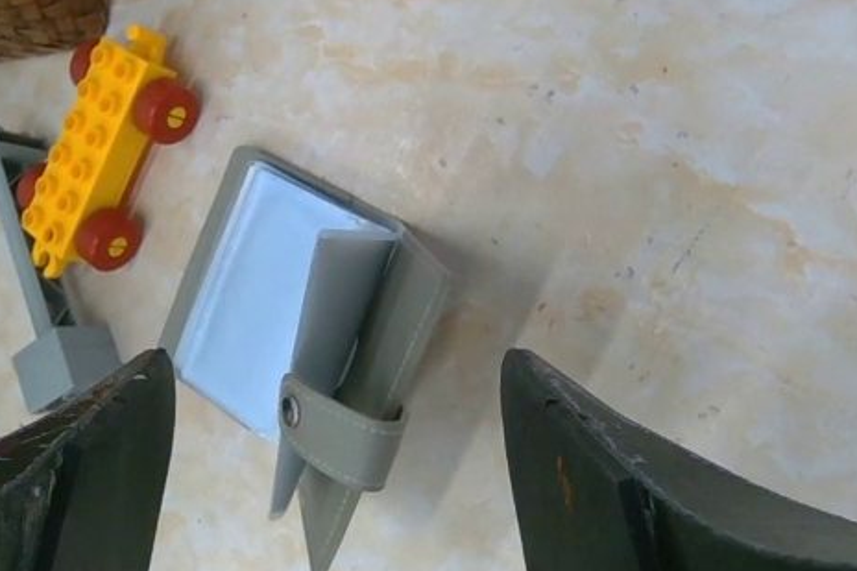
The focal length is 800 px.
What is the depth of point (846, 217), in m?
0.233
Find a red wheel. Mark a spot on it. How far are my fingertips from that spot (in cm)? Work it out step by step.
Where the fingertips would meet: pixel (337, 365), depth ≈ 14.9 cm
Red wheel: pixel (165, 100), depth ≈ 33.8 cm
Ahead = object depth - fingertip depth = 33.8 - 14.9 = 18.9 cm
Right of the fingertips ≈ -7.8 cm
Down from the fingertips ≈ -8.6 cm
Total distance = √(ahead² + right² + down²) = √(18.9² + (-7.8)² + (-8.6)²) = 22.2 cm
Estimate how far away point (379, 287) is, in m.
0.277
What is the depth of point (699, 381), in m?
0.250
